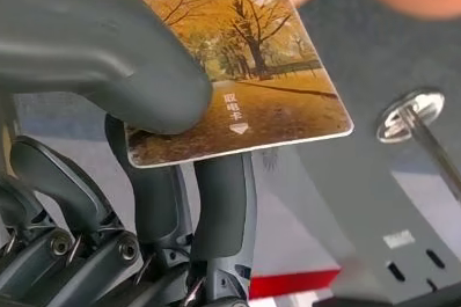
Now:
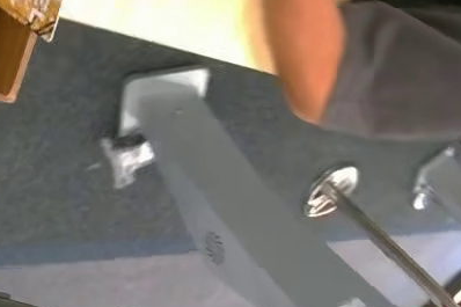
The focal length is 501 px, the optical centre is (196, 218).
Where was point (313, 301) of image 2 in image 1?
[360, 229]
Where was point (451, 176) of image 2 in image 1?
out of view
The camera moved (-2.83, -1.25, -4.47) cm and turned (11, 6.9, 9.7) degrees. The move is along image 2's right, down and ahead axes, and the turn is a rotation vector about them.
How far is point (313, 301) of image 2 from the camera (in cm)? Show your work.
In image 1: (360, 229)
Lens distortion: small
Corrected for the turn = (360, 229) rotated by (-11, -6.9, -9.7) degrees = (305, 302)
Parallax in x = 305 - 313 = -8 px, too small to triangulate
Estimated depth ≈ 106.0 cm
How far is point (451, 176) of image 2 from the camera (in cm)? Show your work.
In image 1: out of view, so can't triangulate
Estimated depth ≈ 281.3 cm
